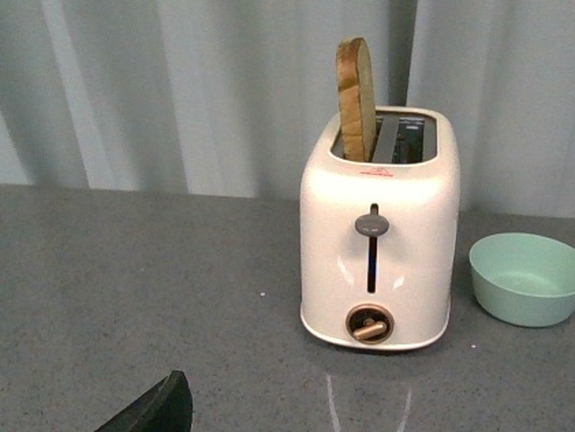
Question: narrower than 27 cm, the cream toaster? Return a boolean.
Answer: true

